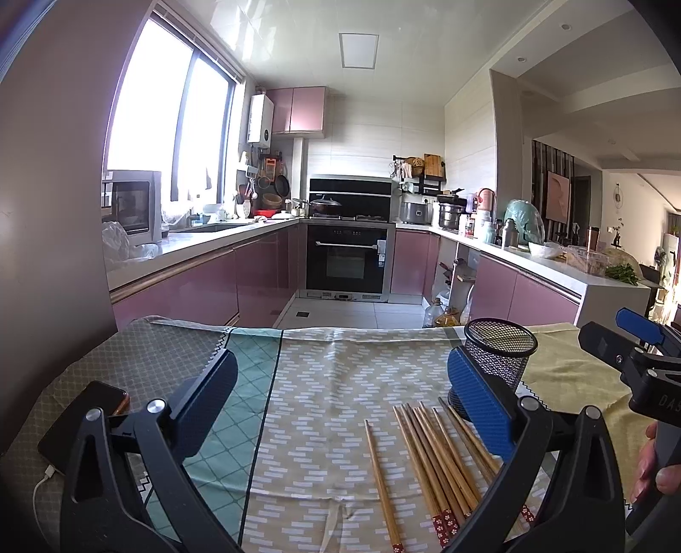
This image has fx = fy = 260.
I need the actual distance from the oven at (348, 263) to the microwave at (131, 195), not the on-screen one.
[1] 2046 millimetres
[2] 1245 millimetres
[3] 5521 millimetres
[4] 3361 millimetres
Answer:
[1]
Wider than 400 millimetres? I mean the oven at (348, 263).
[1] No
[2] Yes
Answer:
[2]
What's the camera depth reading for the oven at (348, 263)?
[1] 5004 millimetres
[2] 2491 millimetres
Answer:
[2]
